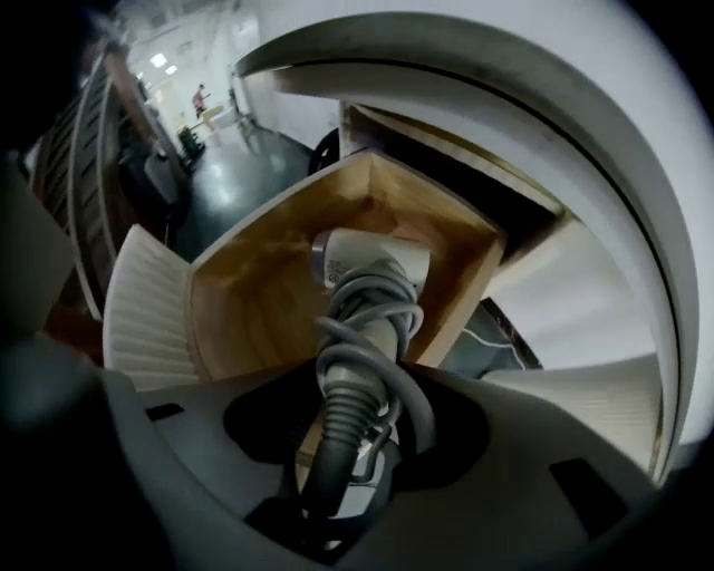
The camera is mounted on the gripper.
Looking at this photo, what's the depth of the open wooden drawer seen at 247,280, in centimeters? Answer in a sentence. Looking through the camera, the open wooden drawer seen at 247,280 is about 20.8 cm away.
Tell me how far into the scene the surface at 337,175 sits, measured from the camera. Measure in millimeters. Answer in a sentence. Seen from the camera, the surface at 337,175 lies at a depth of 198 mm.
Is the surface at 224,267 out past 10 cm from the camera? yes
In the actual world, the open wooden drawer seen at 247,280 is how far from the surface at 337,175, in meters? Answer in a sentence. The distance from the open wooden drawer seen at 247,280 to the surface at 337,175 is 0.186 m.
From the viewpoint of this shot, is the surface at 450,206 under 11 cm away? no
